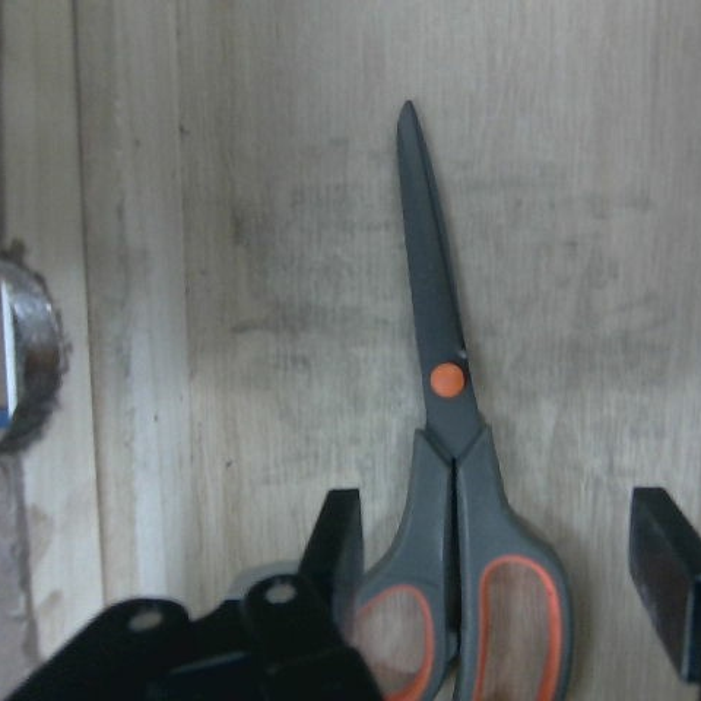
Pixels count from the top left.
### What's the approach-axis offset to the scissors @ (459,533) from the fingertips, in millimetres? Format: JSON
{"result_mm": 36}

### Quick one: lateral offset from the jaws to the scissors @ (459,533), in millimetres? Format: JSON Use signs: + is right.
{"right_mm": -10}

